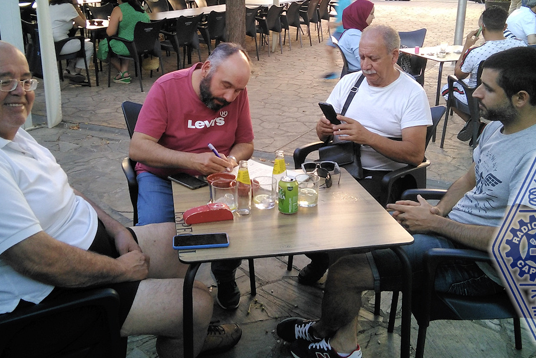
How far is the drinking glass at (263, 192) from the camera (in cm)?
211.7
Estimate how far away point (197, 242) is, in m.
1.700
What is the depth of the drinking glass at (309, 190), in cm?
206.6
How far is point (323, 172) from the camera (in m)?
2.266
